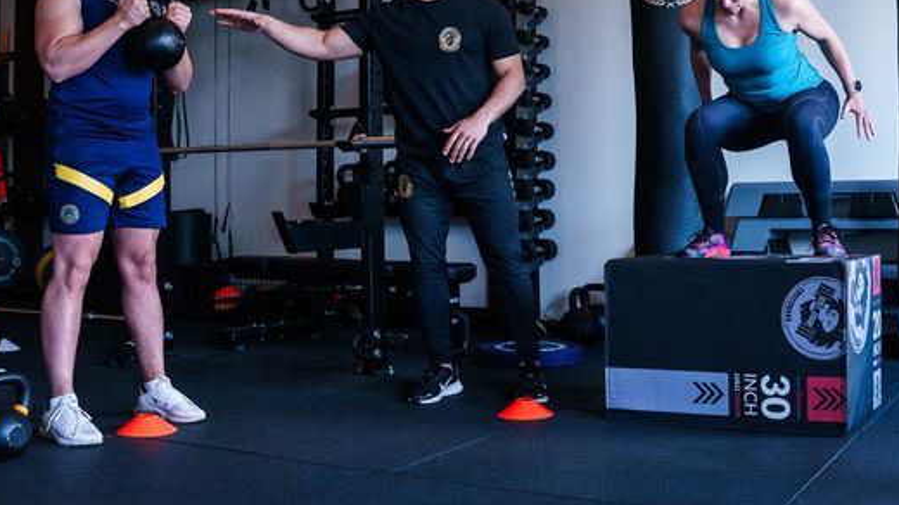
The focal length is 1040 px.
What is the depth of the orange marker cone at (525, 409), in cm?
311.3
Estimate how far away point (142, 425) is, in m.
2.90
